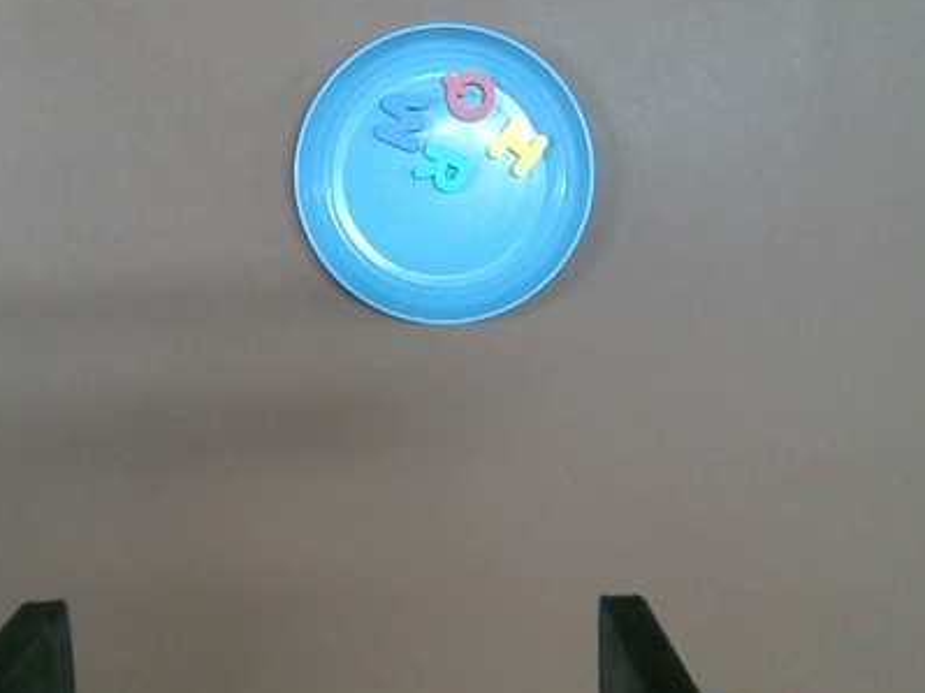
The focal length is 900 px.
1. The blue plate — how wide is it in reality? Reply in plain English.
To fit around the blue plate, the fingers should spread 198 mm.
